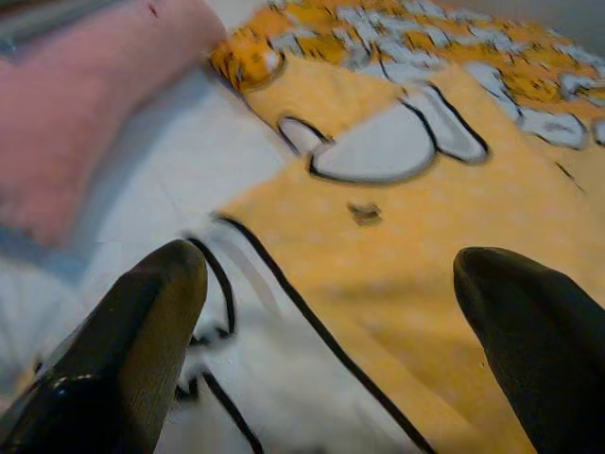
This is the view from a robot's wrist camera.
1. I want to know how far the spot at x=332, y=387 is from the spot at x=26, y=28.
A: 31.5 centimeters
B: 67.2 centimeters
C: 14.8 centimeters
A
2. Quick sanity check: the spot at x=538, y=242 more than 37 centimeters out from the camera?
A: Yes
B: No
B
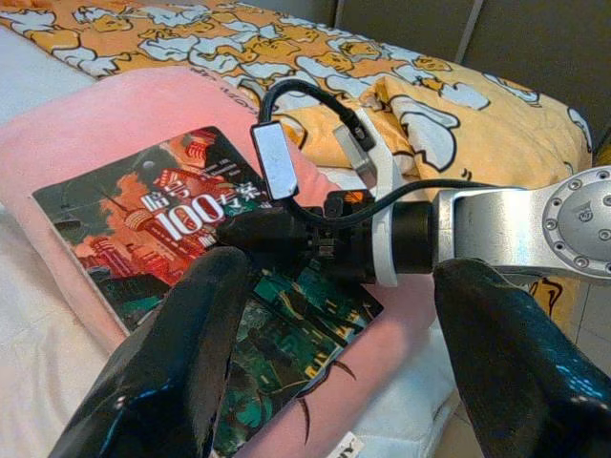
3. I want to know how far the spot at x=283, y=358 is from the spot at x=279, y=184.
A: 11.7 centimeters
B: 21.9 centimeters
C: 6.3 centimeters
A
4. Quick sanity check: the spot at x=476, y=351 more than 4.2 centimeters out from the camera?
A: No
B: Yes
B
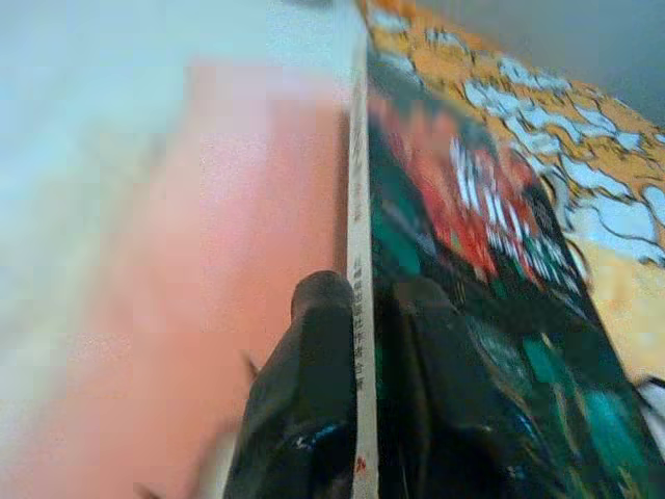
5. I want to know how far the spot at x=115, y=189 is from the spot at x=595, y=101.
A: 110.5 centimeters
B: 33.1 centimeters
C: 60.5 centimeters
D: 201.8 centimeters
A
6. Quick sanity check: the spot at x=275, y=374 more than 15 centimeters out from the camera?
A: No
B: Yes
A
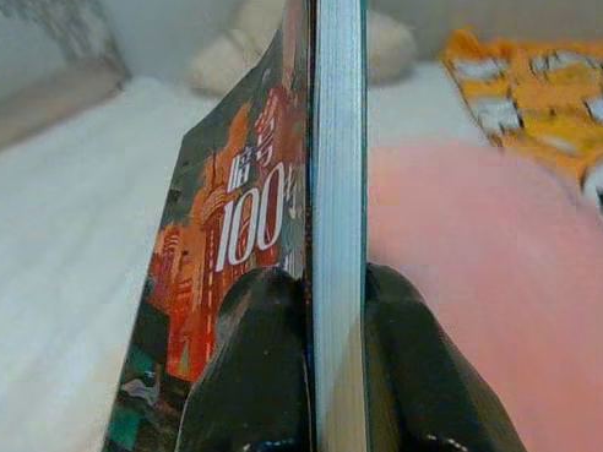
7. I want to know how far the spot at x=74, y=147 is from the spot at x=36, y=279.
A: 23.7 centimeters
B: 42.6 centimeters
B
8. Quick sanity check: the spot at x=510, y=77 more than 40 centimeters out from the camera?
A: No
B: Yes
B
